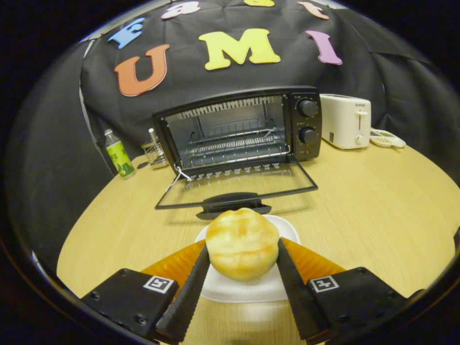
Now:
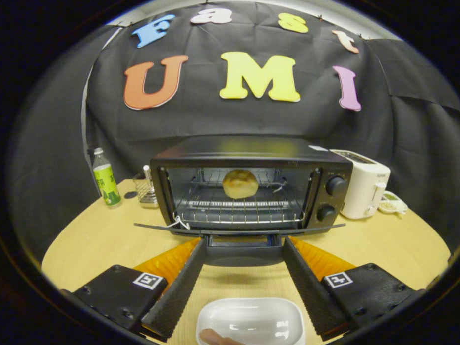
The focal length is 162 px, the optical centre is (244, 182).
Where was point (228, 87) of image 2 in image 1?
[211, 60]
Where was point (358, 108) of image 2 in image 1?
[339, 62]
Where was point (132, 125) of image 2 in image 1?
[133, 109]
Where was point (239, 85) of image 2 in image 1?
[221, 57]
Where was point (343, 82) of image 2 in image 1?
[319, 42]
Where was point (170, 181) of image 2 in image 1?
[170, 129]
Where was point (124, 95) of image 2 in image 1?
[119, 87]
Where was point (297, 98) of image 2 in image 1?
[277, 59]
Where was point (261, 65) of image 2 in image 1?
[237, 39]
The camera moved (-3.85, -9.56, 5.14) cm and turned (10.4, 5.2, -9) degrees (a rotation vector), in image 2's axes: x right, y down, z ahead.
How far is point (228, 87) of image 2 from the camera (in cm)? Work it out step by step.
Match in image 1: (211, 60)
Lens distortion: too large to triangulate
Depth: about 54.3 cm
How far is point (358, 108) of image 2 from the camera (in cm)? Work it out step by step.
Match in image 1: (339, 62)
Lens distortion: too large to triangulate
Depth: about 59.4 cm
